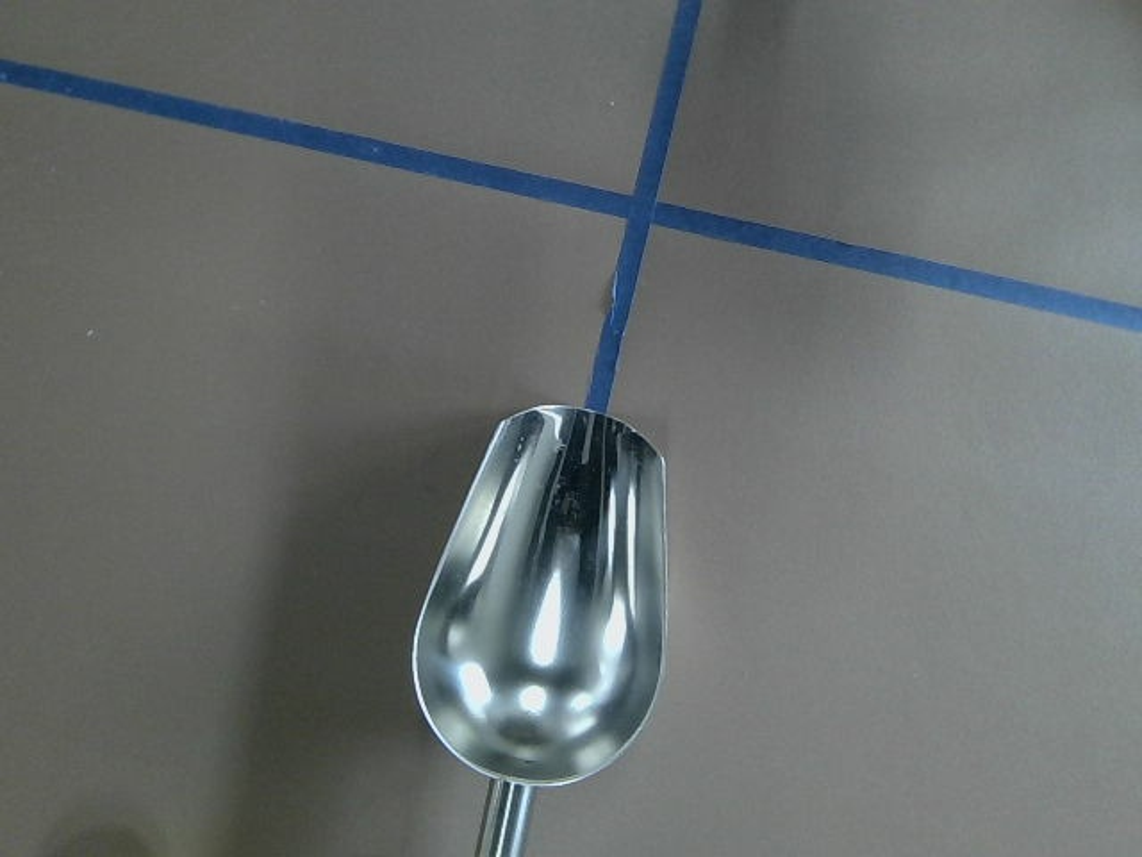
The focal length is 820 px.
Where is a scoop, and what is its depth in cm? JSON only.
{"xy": [541, 629], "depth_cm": 33.1}
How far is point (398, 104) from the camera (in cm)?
36.0
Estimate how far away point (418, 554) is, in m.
0.362
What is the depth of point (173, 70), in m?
0.361
